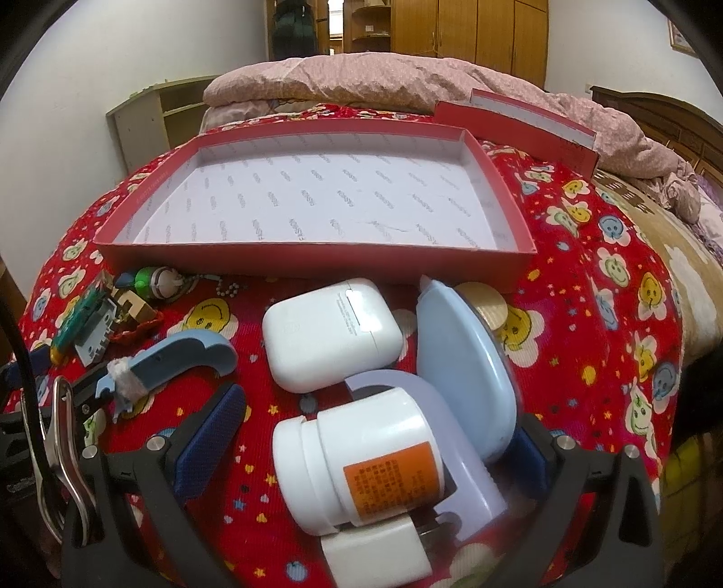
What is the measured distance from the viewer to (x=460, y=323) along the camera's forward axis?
0.095m

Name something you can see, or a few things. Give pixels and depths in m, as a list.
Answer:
- box lid [515,122]: 0.298 m
- pale blue shell [466,362]: 0.090 m
- white earbud case [330,333]: 0.107 m
- orange label [394,482]: 0.061 m
- pink quilt [384,82]: 0.565 m
- shallow red box [316,260]: 0.126 m

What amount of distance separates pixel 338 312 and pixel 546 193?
0.223 metres

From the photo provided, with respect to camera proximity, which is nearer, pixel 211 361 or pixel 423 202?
pixel 211 361

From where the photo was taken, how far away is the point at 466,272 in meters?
0.126

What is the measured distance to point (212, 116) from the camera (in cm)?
65.4

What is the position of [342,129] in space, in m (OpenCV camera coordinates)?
(-0.019, -0.163, 0.222)

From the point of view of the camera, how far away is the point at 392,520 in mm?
65

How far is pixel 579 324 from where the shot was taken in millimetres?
112

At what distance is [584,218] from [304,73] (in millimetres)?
814

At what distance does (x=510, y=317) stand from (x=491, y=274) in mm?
27

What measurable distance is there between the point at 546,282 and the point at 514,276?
0.032 meters

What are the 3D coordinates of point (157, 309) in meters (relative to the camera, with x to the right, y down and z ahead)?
(-0.121, 0.003, 0.132)

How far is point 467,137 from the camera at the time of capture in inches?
8.26

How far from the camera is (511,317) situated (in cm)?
13.3

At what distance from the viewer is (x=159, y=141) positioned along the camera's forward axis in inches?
36.01

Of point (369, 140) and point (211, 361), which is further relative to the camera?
point (369, 140)

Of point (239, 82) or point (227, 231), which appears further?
point (239, 82)
